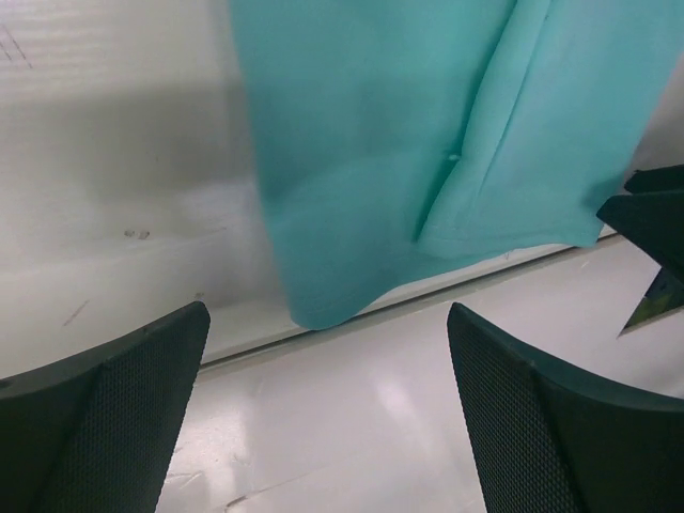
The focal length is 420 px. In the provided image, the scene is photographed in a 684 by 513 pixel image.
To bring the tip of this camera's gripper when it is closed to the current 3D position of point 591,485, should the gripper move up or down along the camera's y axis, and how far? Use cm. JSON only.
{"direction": "down", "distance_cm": 1.8}

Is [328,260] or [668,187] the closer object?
[328,260]

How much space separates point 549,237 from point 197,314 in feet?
0.680

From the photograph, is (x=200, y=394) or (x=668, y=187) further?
(x=668, y=187)

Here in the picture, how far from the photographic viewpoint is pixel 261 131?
0.502ft

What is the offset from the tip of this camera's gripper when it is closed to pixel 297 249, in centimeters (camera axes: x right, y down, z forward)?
(-1.4, -2.2, 3.9)

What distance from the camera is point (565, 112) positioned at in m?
0.203

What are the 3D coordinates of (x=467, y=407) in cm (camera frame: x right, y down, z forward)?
(3.7, 4.3, 12.2)

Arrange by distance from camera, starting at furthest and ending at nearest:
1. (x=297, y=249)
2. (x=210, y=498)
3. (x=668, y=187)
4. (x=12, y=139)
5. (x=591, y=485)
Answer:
(x=210, y=498)
(x=668, y=187)
(x=297, y=249)
(x=12, y=139)
(x=591, y=485)

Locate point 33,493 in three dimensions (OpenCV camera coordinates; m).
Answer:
(-0.051, 0.038, 0.069)

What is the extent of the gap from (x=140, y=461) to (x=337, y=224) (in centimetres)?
11.8

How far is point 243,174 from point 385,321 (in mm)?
121

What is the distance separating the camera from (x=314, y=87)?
15.1 centimetres

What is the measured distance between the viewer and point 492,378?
102mm

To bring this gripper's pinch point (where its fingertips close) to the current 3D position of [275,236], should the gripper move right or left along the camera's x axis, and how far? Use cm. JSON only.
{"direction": "left", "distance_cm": 2.3}

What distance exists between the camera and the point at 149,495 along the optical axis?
0.104 meters

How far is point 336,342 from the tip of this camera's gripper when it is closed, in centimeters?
8.9

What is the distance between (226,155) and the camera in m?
0.153

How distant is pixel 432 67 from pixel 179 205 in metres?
0.111

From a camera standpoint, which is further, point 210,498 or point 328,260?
point 210,498

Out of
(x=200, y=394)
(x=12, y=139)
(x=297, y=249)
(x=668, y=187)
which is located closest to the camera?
(x=12, y=139)

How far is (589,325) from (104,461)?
36.2 cm

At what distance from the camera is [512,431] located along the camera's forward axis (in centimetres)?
9.0

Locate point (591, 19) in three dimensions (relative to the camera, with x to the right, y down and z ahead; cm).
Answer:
(10.7, -10.3, 17.7)

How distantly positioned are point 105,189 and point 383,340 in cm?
16.5

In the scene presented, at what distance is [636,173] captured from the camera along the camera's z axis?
25.1cm

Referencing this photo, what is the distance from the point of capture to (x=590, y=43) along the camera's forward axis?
0.184 m
